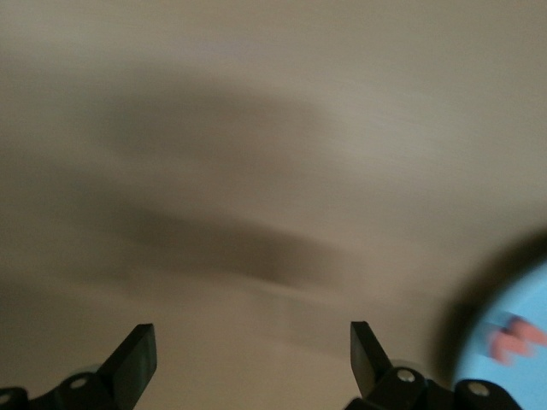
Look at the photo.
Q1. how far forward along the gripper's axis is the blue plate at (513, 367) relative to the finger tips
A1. Close to 4.9 centimetres.

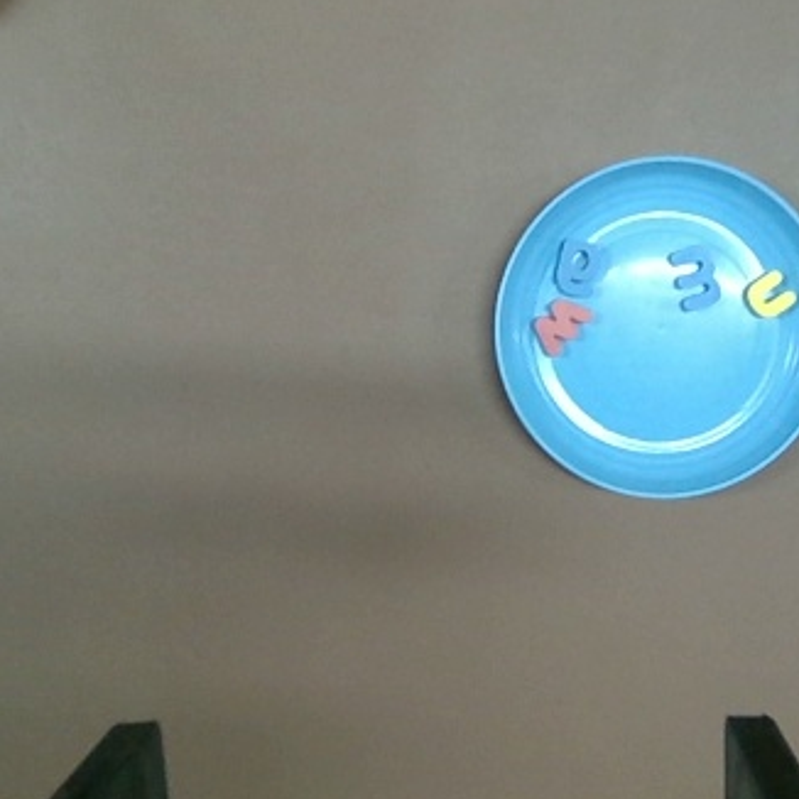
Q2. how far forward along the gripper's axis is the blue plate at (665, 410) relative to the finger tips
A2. Close to 40.9 centimetres.

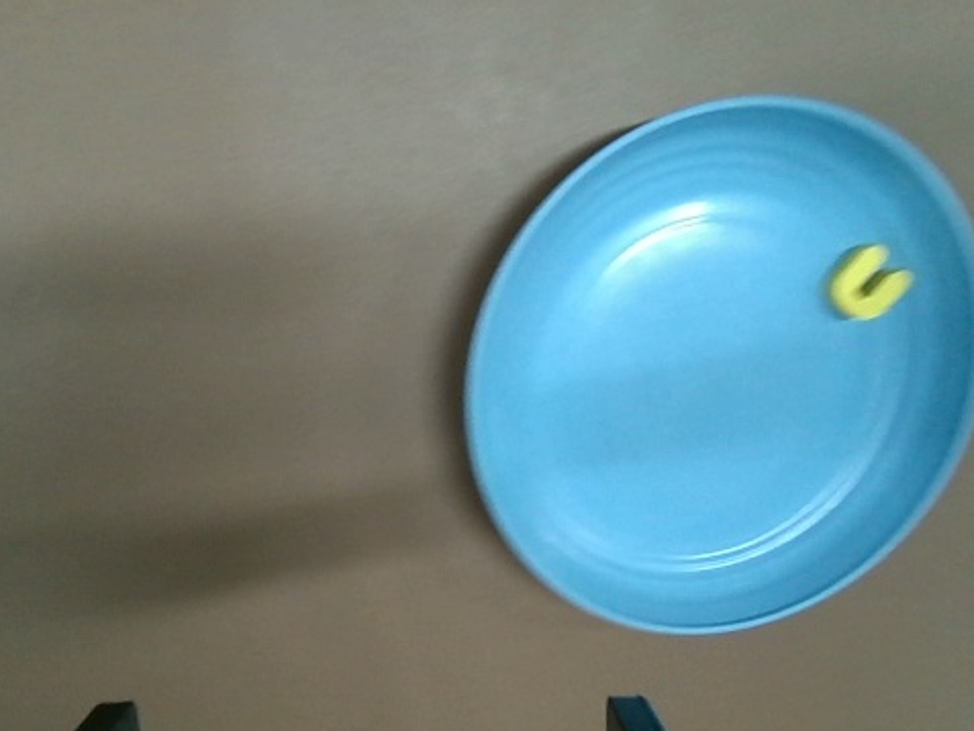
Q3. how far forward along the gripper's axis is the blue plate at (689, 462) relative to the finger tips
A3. Close to 15.1 centimetres.

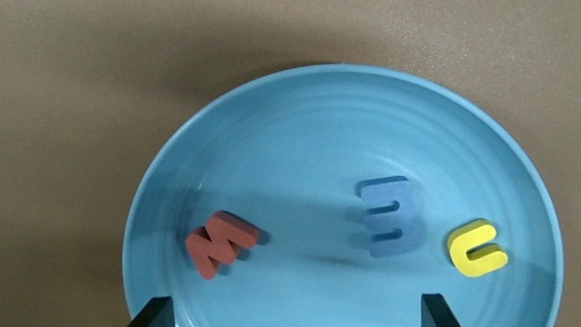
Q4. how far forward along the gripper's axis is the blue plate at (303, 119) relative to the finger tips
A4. Close to 3.5 centimetres.

